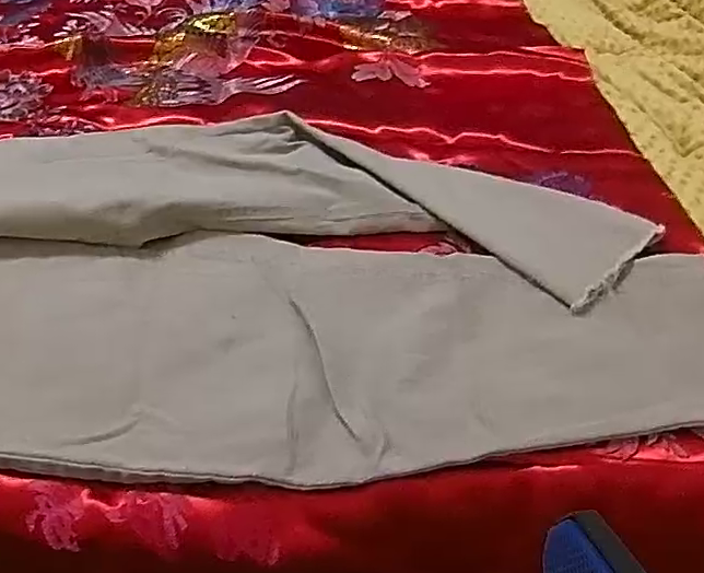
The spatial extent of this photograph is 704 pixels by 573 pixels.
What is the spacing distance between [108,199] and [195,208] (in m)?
0.067

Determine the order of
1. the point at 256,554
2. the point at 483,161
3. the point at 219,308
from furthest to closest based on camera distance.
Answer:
the point at 483,161, the point at 219,308, the point at 256,554

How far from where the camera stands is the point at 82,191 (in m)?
0.500

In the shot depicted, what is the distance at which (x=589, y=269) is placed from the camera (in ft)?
1.593

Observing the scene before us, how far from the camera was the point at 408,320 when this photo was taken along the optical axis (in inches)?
17.69

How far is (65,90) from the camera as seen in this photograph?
69.8 centimetres

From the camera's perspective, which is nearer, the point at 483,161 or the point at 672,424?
the point at 672,424

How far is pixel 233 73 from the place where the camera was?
0.759 metres

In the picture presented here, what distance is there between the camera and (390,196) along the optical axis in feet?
1.770

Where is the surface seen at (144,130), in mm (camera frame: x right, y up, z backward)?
(-198, 153, -620)

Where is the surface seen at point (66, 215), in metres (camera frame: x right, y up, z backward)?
(-0.216, 0.056, -0.479)

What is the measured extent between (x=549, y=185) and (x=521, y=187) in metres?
0.036

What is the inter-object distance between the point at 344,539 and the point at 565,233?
11.97 inches

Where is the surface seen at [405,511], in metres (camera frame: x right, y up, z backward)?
(0.031, -0.120, -0.349)

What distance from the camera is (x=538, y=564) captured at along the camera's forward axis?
36.4 cm

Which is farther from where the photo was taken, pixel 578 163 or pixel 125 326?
pixel 578 163

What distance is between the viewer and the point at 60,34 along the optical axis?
0.845 metres

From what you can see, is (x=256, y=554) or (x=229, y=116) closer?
(x=256, y=554)

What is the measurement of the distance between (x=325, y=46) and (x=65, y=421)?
619 mm

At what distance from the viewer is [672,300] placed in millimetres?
466

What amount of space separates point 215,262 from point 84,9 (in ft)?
2.198

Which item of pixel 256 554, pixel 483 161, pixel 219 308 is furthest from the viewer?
pixel 483 161

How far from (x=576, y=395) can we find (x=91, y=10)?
2.907 feet
